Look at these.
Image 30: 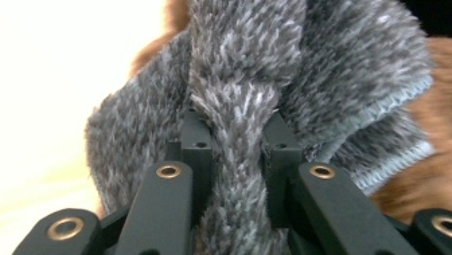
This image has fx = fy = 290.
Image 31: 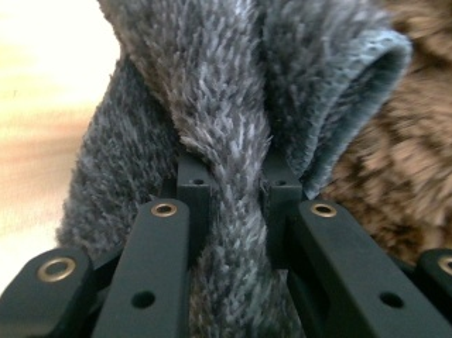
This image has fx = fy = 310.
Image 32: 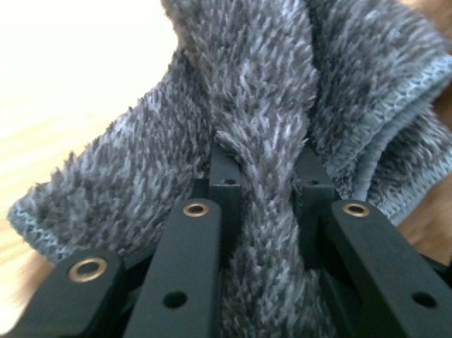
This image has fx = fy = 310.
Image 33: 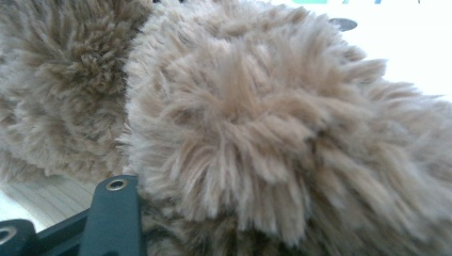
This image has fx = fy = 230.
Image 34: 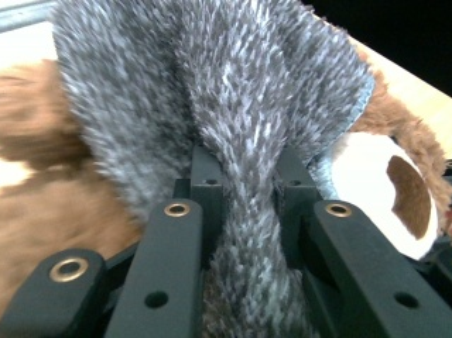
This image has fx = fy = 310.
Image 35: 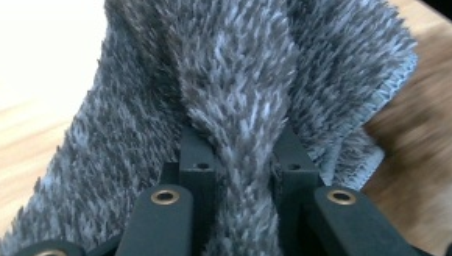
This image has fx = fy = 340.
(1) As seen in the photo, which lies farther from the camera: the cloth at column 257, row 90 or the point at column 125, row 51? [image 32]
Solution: The point at column 125, row 51 sits farther back.
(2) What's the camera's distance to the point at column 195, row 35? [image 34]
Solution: I'd say 0.096 metres.
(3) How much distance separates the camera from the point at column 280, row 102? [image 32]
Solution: It's 0.093 metres away.
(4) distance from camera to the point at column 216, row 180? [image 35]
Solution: Maybe 0.087 metres.
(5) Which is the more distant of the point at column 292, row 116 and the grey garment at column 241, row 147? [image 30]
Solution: The point at column 292, row 116 is further away.
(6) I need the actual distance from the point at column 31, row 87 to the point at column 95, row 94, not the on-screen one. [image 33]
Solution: Straight line: 0.033 metres.
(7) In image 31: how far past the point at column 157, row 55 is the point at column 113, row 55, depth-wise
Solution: The point at column 113, row 55 is 0.115 metres farther back.
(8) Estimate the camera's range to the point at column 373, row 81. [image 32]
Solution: 0.097 metres.
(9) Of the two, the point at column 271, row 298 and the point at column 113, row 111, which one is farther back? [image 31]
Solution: the point at column 113, row 111
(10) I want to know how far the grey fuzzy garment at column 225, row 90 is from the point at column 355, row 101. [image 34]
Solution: Just about 0.050 metres.
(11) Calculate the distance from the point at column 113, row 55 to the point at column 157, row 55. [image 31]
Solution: Estimated: 0.136 metres.
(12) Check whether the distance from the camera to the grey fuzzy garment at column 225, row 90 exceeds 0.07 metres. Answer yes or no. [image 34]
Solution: yes
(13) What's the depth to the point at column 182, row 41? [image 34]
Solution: It's 0.098 metres away.
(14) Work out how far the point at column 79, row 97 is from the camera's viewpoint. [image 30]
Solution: The depth is 0.250 metres.
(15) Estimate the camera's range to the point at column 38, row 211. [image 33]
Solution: Its depth is about 0.158 metres.
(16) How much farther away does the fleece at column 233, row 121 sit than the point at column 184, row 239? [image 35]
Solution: by 0.030 metres
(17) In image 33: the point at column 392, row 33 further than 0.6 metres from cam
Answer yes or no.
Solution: no
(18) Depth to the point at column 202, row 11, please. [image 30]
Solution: Approximately 0.094 metres.
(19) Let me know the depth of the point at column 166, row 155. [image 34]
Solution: The depth is 0.103 metres.
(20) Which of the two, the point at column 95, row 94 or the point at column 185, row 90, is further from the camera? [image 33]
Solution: The point at column 95, row 94 is further away.
